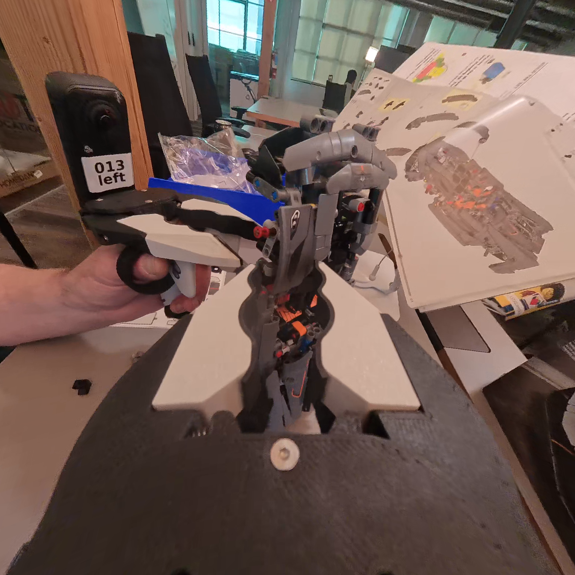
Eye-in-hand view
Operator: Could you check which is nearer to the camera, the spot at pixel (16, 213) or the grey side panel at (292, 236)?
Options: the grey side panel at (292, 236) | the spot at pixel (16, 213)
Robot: the grey side panel at (292, 236)
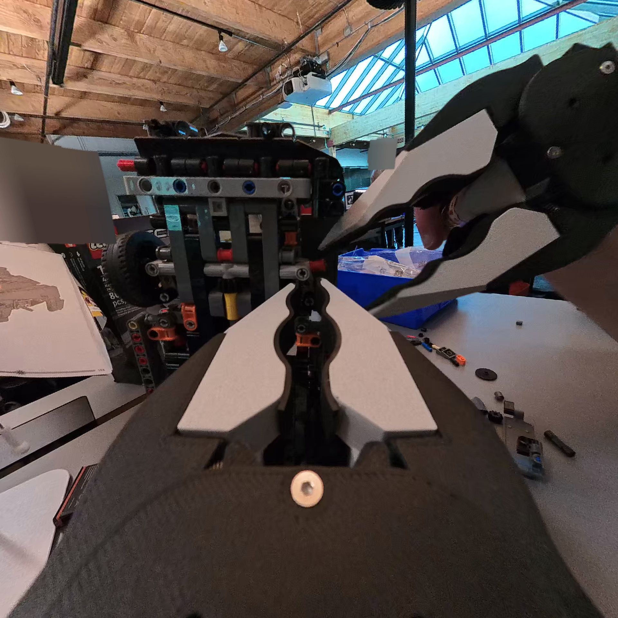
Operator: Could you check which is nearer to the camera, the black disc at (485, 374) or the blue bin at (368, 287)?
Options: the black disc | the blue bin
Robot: the black disc
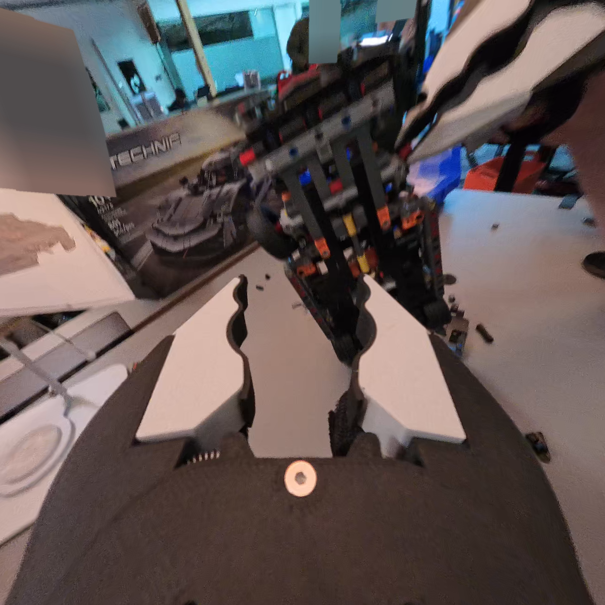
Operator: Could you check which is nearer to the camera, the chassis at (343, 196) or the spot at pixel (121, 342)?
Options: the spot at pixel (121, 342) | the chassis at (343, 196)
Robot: the chassis at (343, 196)
